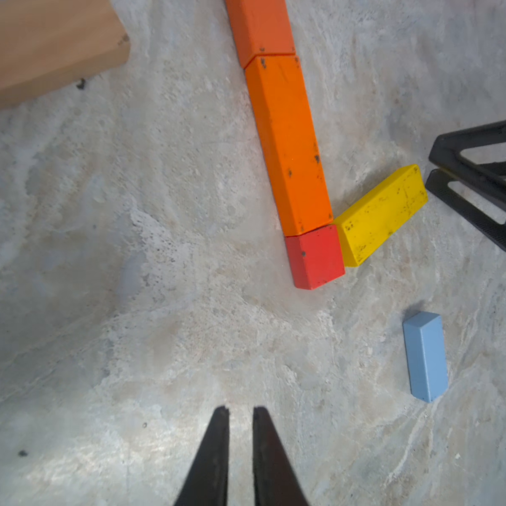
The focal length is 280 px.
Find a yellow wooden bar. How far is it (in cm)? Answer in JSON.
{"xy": [392, 203], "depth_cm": 19.5}
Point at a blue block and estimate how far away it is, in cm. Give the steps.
Position in the image: (423, 325)
Endpoints: (407, 359), (445, 354)
Size in pixels = sqrt((445 - 407)^2 + (359 - 354)^2) = 38 px
Actual size: about 3.1 cm
Depth = focal length * actual size / size in pixels = 280 * 3.1 / 38 = 22.8 cm
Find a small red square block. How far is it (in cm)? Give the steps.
Position in the image: (313, 248)
Endpoints: (310, 231), (321, 285)
Size in pixels = sqrt((321 - 310)^2 + (285 - 231)^2) = 55 px
Actual size: about 3.0 cm
Depth = focal length * actual size / size in pixels = 280 * 3.0 / 55 = 15.3 cm
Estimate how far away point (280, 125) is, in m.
0.150
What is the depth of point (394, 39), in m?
0.216
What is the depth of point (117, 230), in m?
0.127
